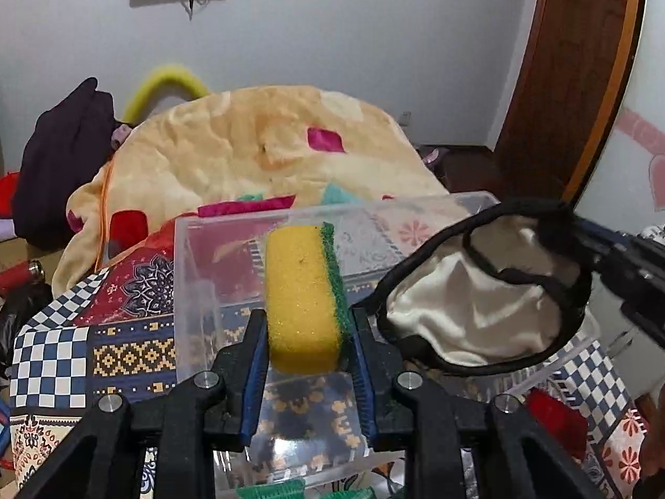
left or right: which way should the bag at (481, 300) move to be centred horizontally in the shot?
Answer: Left
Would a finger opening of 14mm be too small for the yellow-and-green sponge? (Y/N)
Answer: Y
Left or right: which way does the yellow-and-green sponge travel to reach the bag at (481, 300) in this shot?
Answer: Right
